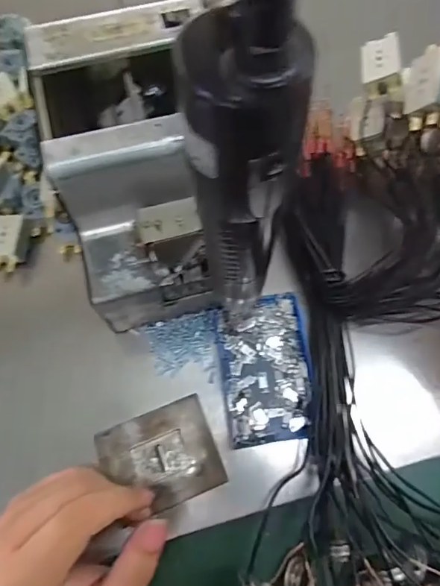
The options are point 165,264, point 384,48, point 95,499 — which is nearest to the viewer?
point 95,499

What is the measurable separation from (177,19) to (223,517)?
0.350 meters

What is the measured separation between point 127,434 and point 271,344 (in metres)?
0.129

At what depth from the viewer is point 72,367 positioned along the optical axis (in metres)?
0.638

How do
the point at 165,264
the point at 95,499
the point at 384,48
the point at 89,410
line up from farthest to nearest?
the point at 89,410 → the point at 384,48 → the point at 165,264 → the point at 95,499

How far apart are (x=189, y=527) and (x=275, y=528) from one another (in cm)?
7.1

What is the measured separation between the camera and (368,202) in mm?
383

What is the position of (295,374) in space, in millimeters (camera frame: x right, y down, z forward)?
(59, 64, 343)

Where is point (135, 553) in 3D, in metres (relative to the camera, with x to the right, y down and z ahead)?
(-0.045, 0.139, 0.232)

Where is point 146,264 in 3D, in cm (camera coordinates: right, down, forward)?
(-5.0, -1.9, 29.6)

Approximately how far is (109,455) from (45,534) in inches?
3.32

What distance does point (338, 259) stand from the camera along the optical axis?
352 millimetres

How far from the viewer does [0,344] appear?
1.786 ft

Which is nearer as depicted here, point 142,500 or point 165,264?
point 142,500

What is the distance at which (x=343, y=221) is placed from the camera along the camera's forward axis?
36.8 cm

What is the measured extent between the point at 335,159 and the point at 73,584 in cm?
36.4

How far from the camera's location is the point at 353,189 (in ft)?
1.271

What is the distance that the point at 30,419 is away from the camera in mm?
591

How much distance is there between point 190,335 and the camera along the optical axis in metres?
0.358

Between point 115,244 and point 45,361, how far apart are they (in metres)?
0.353

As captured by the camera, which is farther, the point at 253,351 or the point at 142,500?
the point at 253,351

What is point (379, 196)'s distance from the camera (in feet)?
1.266

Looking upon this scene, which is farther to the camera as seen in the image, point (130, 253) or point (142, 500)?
point (130, 253)
